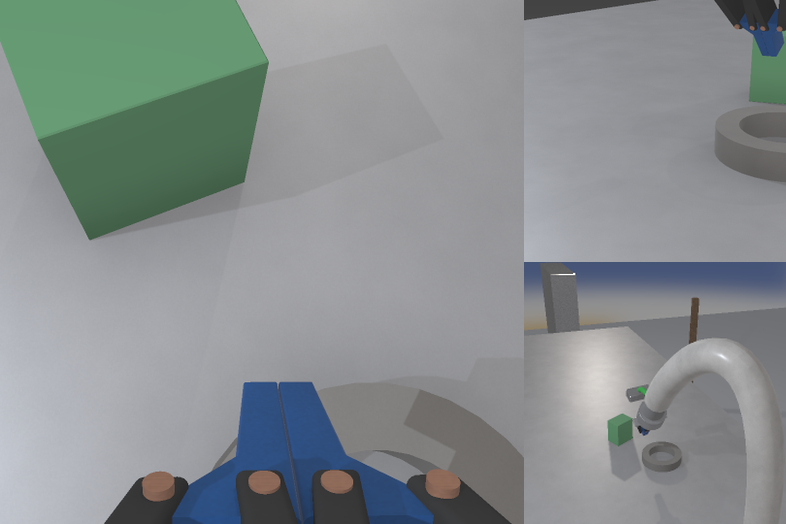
### Please report the distance between the lens and the block located at (x=136, y=99). [cm] Tell me briefly.
Approximately 14.0 centimeters.

### Can you tell how far the spot at (x=169, y=350) is from the camera in cm? Tell me briefly.
19.5 centimeters, roughly.

### Along the viewing direction, how far away is the spot at (x=151, y=64) in cm? Tell me briefly.
Depth: 14.4 centimeters.

### the spot at (x=354, y=290) further from lens than the spot at (x=444, y=447)
(Y/N)
Y

### Can you estimate how far the block located at (x=136, y=99) is from the spot at (x=169, y=350) in cm? Tell me briefly.
approx 9.1 centimeters

### Estimate depth: the spot at (x=501, y=246). [cm] Tell me briefly.
Estimated at 22.3 centimeters.

### Say the depth of the spot at (x=176, y=286). [cm] Tell me briefly.
About 20.2 centimeters from the camera.

### So how far away from us is the spot at (x=161, y=347) in this picture in cm? Tell me briefly.
The depth is 19.5 centimeters.

